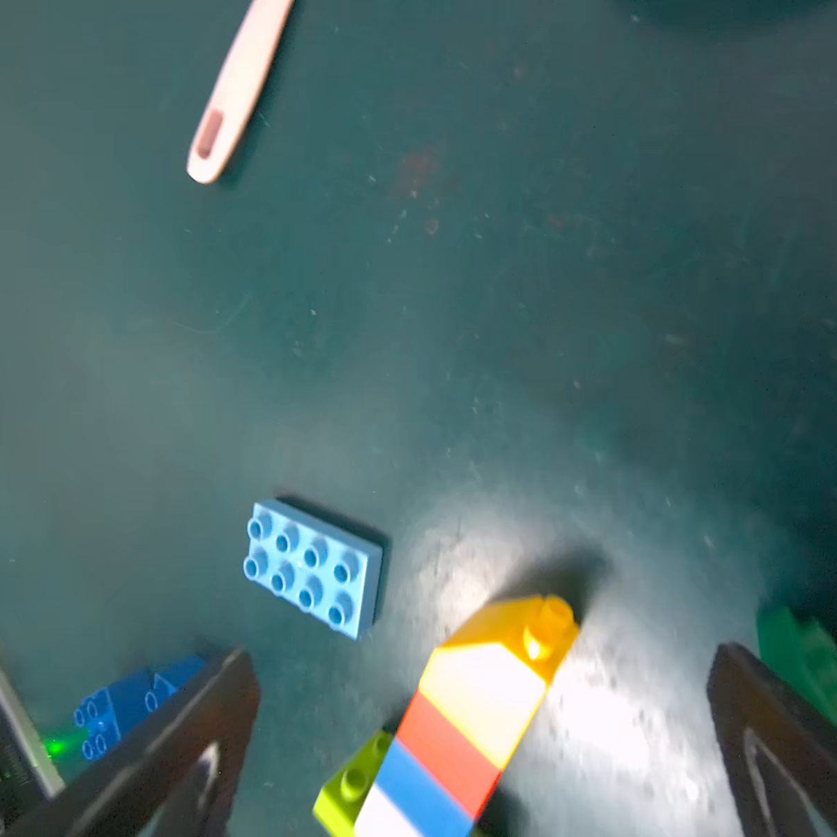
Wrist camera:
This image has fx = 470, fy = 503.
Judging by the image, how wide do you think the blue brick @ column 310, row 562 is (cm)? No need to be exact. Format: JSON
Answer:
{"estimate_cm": 3}
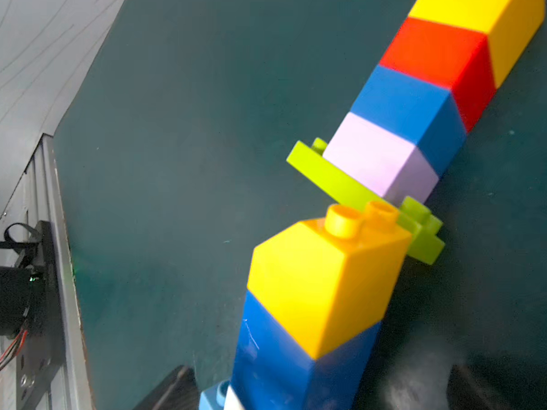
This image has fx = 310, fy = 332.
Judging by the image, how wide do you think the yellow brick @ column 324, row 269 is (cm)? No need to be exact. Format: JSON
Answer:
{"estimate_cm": 4}
